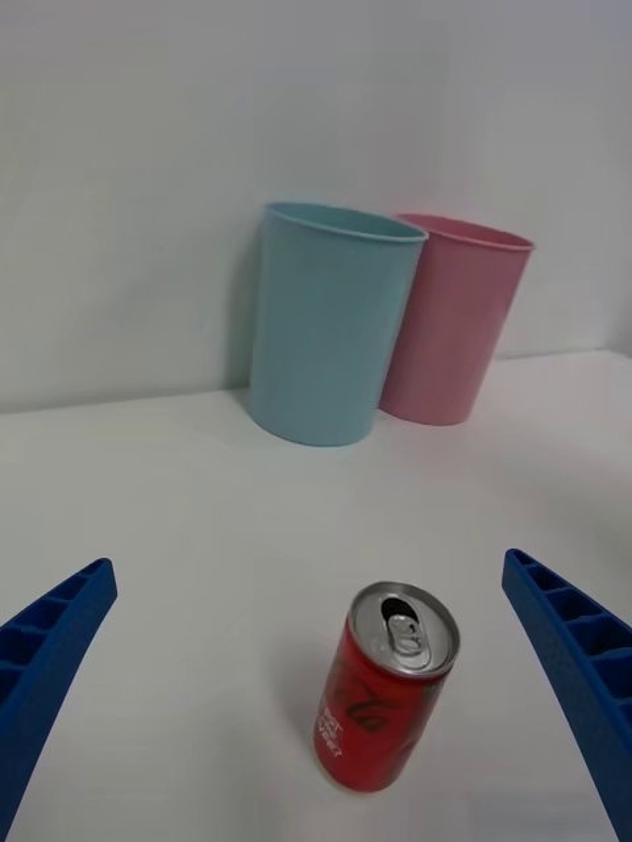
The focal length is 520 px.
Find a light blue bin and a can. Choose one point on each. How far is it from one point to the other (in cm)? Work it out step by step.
Light blue bin: pixel (328, 324), depth ≈ 49.2 cm
Can: pixel (385, 707), depth ≈ 22.8 cm
Gap across the image ≈ 22.1 cm
Depth gap = 49.2 - 22.8 = 26.4 cm
Straight-line distance = √(gap across the image² + depth gap²) = √(22.1² + 26.4²) = 34.4 cm
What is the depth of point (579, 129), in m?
0.719
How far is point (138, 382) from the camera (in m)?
0.583
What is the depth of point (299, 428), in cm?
55.2
